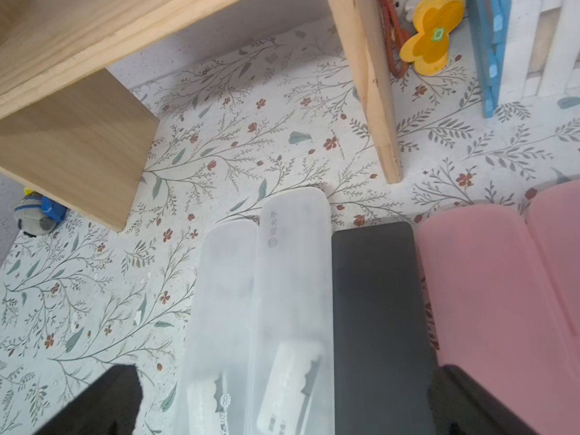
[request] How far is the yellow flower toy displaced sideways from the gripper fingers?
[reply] Close to 14.9 centimeters to the right.
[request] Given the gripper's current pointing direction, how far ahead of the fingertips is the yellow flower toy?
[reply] About 29.1 centimeters along the axis.
